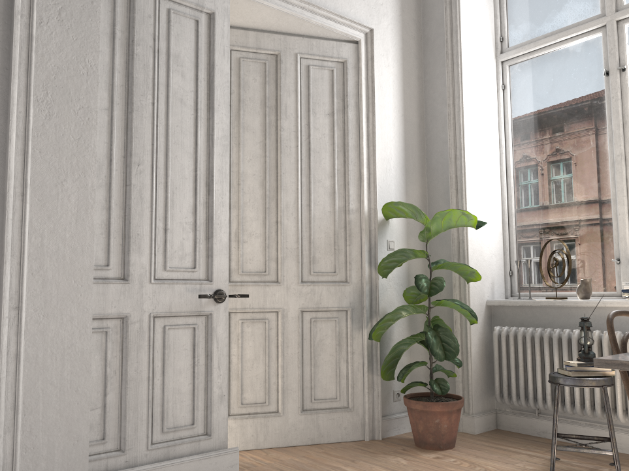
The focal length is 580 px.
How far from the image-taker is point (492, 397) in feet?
14.0

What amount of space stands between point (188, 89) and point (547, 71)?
273cm

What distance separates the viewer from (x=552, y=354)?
152 inches

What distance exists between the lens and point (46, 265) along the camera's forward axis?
8.85 feet

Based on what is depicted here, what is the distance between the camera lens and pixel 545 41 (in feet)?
14.4

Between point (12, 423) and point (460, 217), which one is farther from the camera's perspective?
point (460, 217)

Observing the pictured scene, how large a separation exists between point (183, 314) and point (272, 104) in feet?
5.35

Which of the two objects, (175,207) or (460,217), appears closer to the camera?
(175,207)

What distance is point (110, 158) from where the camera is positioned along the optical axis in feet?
9.77

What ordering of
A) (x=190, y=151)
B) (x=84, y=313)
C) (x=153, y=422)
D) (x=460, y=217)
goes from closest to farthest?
1. (x=84, y=313)
2. (x=153, y=422)
3. (x=190, y=151)
4. (x=460, y=217)

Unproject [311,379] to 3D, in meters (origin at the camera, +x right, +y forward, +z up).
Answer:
(-0.02, 3.88, -0.97)

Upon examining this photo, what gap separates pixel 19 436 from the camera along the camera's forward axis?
255cm

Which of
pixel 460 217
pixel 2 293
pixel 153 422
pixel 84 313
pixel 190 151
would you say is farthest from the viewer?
pixel 460 217

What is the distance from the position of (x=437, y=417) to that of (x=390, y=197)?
62.1 inches

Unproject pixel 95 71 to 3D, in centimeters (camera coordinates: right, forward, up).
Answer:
(-111, 293, 83)

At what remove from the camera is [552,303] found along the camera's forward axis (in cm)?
393

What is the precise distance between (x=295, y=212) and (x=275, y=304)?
64 cm

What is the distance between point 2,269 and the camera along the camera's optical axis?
254 centimetres

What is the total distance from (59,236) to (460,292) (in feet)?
9.09

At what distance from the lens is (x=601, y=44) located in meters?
4.09

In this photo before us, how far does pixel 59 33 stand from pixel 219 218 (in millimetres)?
1245

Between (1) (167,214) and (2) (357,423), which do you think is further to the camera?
(2) (357,423)

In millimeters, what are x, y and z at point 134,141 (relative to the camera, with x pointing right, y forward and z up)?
(-950, 3049, 494)
